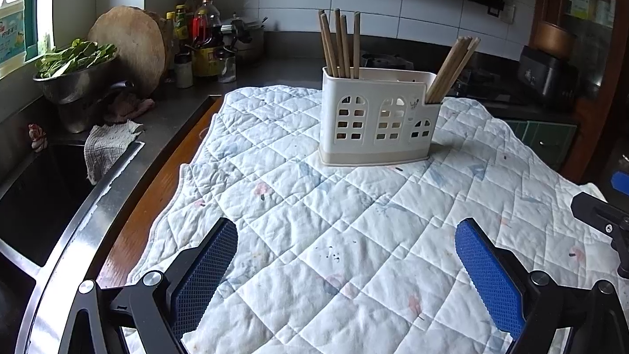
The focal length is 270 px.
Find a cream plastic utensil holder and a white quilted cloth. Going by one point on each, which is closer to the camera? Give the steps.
Cream plastic utensil holder: at (377, 118), depth: about 40.0 cm
White quilted cloth: at (347, 282), depth: about 25.0 cm
Comparison: 25.0 < 40.0
Closer to the camera: white quilted cloth
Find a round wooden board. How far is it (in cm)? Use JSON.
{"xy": [126, 26], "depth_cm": 52.4}
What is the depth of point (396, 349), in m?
0.186
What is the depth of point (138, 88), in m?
0.616
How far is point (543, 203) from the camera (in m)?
0.375
